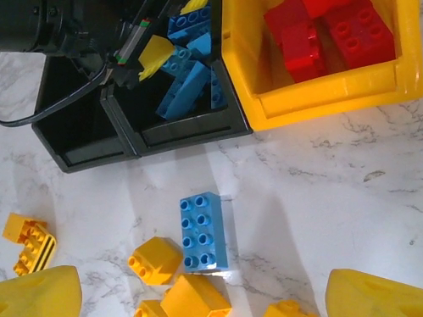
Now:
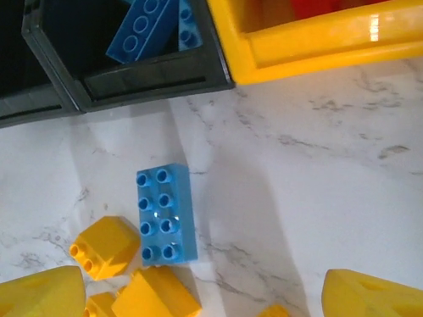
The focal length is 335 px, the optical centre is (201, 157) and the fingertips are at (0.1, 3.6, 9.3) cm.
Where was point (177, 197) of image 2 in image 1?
[211, 217]
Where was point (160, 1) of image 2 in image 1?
[196, 74]
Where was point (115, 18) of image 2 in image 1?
[164, 87]
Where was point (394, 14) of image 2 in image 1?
[358, 77]
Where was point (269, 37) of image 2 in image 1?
[273, 96]
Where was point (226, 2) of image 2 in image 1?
[242, 75]
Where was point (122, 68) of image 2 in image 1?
[170, 122]
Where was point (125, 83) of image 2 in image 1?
[171, 133]
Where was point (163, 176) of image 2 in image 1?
[200, 201]
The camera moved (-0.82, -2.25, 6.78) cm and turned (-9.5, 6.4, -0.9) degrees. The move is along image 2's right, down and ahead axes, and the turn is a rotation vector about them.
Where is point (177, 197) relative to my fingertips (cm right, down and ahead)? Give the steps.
Match in image 1: (211, 217)
Lens distortion: small
With the camera's turn undone = (211, 217) rotated by (9.5, -6.4, 0.9) degrees = (173, 161)
Disparity in y = 161 - 197 = -36 px
Pixels from centre = 161 - 157 = 4 px
Depth = (focal length · move down - pixels from centre · move ahead) / disparity = (335 · (-2.25) - 4 · 6.78) / (-36) = (-753.75 - 27.12) / (-36) = -780.87 / (-36) = 21.7 cm
Right of the camera = (x - centre x) · depth / focal length = (177 - 201) · 21.7 / 335 = -1.6 cm
Down from the camera = (y - centre y) · depth / focal length = (197 - 157) · 21.7 / 335 = 2.6 cm
Offset = (right, down, depth) - fingertips = (-1.6, 2.6, 21.7) - (0.1, 3.6, 9.3) = (-1.7, -1.0, 12.4) cm
Would the fingertips close on that exact spot? no
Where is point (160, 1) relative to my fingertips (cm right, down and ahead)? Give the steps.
Match in image 1: (196, 74)
Lens distortion: small
With the camera's turn undone = (196, 74) rotated by (9.5, -6.4, 0.9) degrees = (159, 11)
Disparity in y = 11 - 1 = 10 px
Pixels from centre = 11 - 157 = -146 px
Depth = (focal length · move down - pixels from centre · move ahead) / disparity = (335 · (-2.25) - (-146) · 6.78) / 10 = (-753.75 - (-989.88)) / 10 = 236.13 / 10 = 23.6 cm
Right of the camera = (x - centre x) · depth / focal length = (160 - 201) · 23.6 / 335 = -2.9 cm
Down from the camera = (y - centre y) · depth / focal length = (1 - 157) · 23.6 / 335 = -11.0 cm
Offset = (right, down, depth) - fingertips = (-2.9, -11.0, 23.6) - (0.1, 3.6, 9.3) = (-3.0, -14.6, 14.3) cm
Would the fingertips close on that exact spot? no
